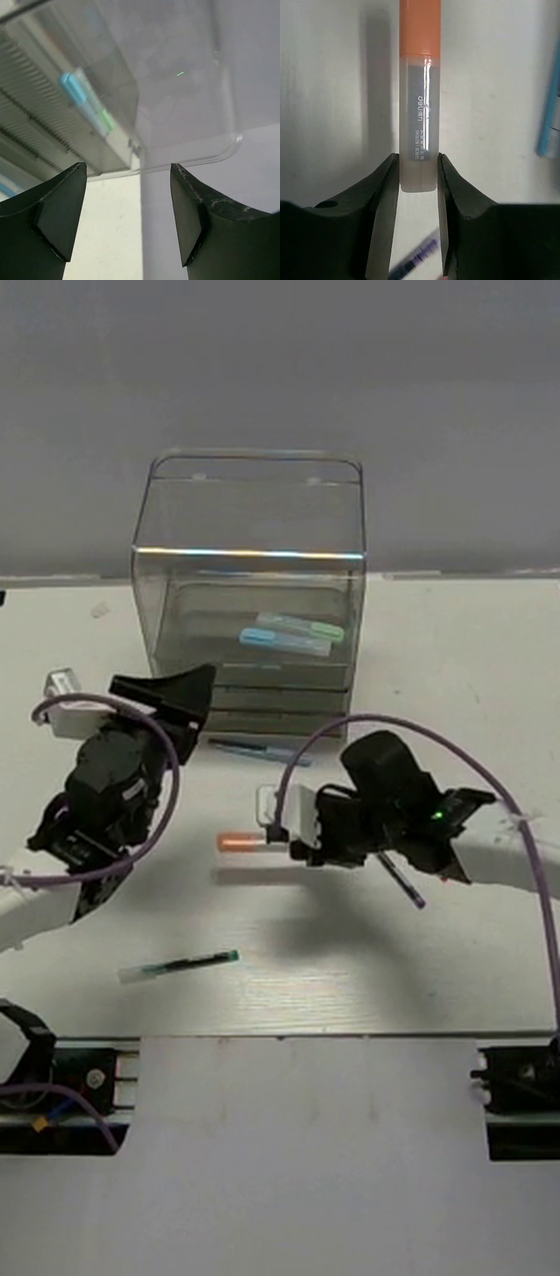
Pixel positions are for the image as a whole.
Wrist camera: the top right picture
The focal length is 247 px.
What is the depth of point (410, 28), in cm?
13.0
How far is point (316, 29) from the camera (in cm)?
18.1
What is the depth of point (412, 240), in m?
0.215
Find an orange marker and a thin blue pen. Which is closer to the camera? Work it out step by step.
Orange marker: pixel (420, 85), depth ≈ 13.2 cm
Thin blue pen: pixel (553, 97), depth ≈ 24.7 cm
Depths: 13.2 < 24.7
Closer to the camera: orange marker
